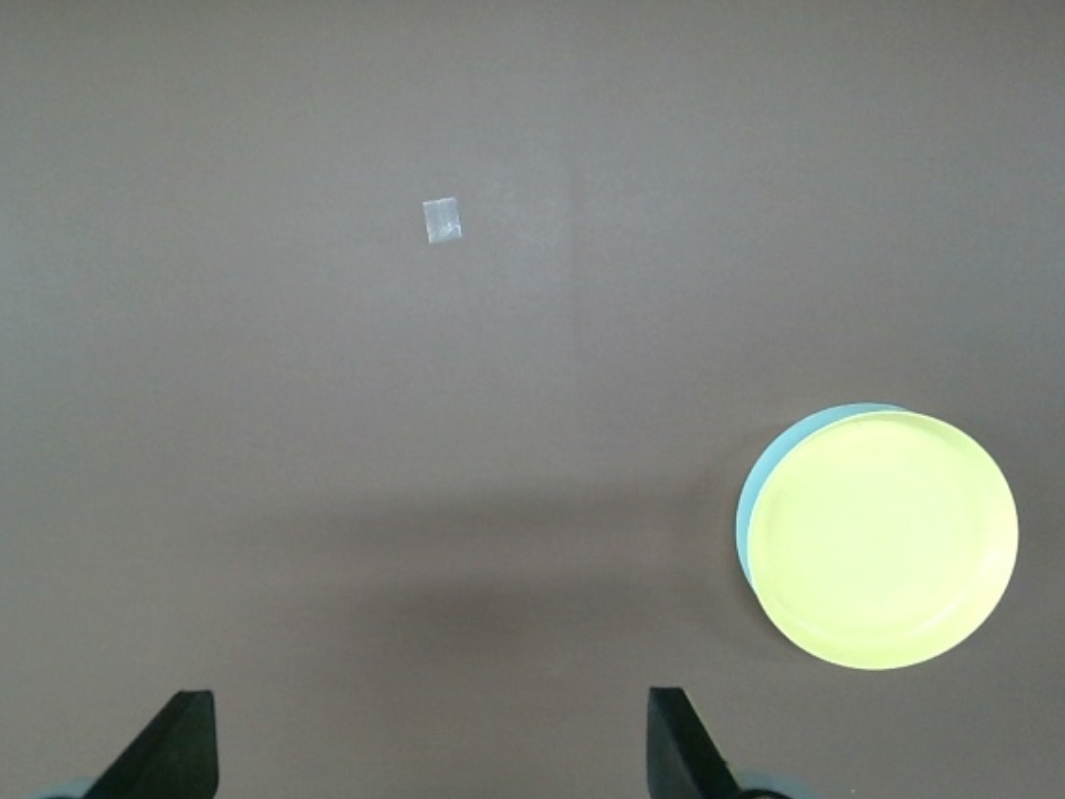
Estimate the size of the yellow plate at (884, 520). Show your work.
Actual size: about 18.0 cm
Opposite edges: (748, 540), (1016, 540)
Apparent size = 1016 - 748 = 268 px
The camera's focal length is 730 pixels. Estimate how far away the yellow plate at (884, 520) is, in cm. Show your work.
Distance from the camera = focal length * actual size / apparent size = 730 * 18.0 / 268 = 49.0 cm
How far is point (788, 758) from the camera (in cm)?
56.2
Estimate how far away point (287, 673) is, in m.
0.571
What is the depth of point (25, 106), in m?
0.524
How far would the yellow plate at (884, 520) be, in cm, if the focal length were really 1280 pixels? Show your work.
Distance from the camera = focal length * actual size / apparent size = 1280 * 18.0 / 268 = 86.0 cm
